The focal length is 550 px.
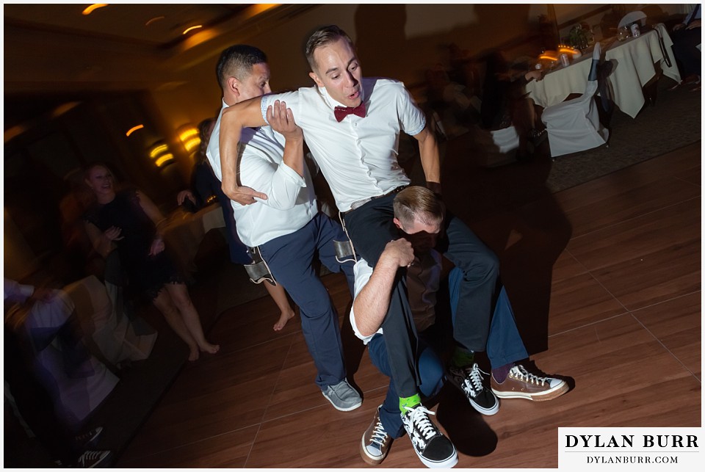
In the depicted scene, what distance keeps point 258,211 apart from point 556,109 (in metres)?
3.40

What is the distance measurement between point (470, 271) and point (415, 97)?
517 centimetres

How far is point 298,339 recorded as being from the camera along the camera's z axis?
3205mm

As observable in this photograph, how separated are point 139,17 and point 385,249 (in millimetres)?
4105

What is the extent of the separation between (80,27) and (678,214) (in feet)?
13.8

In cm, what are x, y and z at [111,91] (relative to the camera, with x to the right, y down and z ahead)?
(-205, -123, 466)

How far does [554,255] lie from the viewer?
3055 mm

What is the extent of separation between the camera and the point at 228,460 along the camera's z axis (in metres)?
2.37

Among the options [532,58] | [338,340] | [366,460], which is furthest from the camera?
[532,58]

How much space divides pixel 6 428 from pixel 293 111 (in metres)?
2.38

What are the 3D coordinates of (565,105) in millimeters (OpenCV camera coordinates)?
(1827, -1123, 4723)

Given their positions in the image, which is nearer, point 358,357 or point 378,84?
point 378,84

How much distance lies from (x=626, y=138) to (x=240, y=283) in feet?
11.6

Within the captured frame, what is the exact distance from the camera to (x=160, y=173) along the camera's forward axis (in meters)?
5.17

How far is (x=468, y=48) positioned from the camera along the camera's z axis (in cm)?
695

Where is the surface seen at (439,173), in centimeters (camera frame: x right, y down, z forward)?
(35, -25, 221)

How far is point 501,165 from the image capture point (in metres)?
5.25

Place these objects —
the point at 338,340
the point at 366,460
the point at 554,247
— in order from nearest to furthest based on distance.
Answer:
the point at 366,460 → the point at 338,340 → the point at 554,247

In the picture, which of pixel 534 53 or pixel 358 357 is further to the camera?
pixel 534 53

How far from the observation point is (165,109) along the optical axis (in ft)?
17.8

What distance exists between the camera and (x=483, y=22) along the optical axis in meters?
6.95

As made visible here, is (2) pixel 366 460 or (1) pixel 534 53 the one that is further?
(1) pixel 534 53

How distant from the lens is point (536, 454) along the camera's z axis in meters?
1.80
